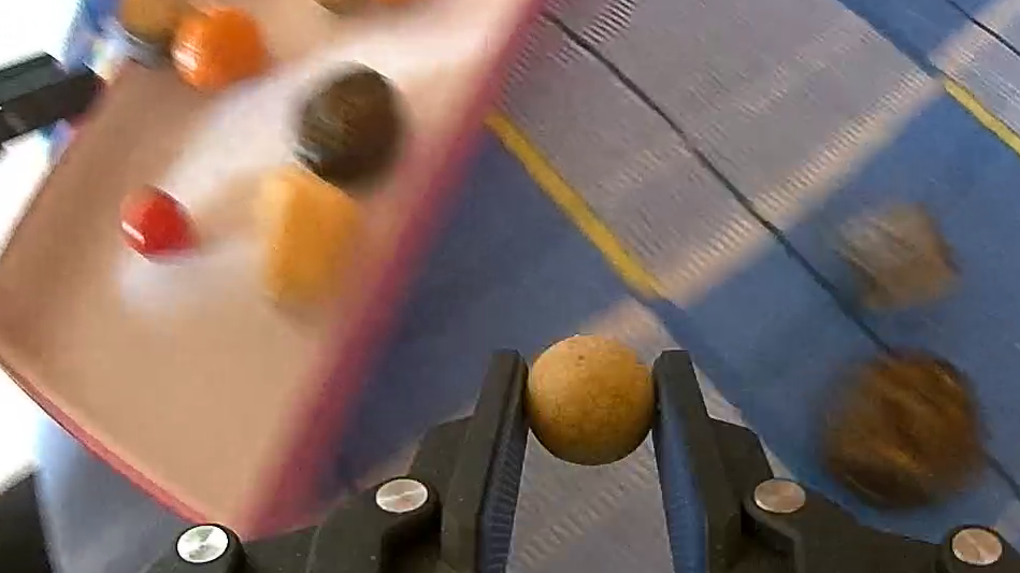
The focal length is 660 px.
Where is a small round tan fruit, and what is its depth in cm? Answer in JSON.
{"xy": [587, 395], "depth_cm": 10.3}
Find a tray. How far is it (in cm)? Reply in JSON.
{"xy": [216, 395], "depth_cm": 19.2}
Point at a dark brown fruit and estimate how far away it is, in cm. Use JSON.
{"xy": [347, 128], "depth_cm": 21.7}
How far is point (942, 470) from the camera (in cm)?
14.9
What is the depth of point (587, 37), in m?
0.267
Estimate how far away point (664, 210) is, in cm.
22.1
